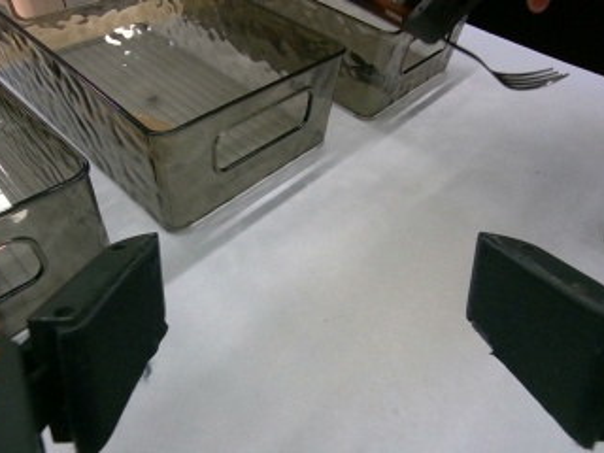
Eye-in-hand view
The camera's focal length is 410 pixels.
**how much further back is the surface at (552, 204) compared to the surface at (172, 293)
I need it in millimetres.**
89 mm

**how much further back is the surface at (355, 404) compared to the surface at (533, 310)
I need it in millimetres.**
121 mm

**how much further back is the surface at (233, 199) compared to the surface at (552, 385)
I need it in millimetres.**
201 mm

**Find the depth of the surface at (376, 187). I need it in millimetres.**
302 mm

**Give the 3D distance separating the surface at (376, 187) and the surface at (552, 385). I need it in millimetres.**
235 mm

